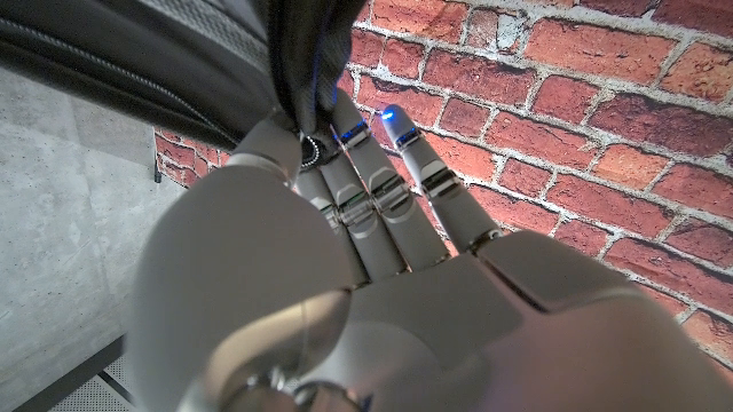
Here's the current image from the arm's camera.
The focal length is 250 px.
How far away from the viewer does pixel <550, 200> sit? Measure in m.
0.502
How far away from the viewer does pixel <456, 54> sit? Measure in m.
0.474
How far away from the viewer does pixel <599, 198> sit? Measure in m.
0.472
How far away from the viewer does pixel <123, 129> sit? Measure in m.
0.807
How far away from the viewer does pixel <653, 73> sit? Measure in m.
0.388
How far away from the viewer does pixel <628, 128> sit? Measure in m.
0.423
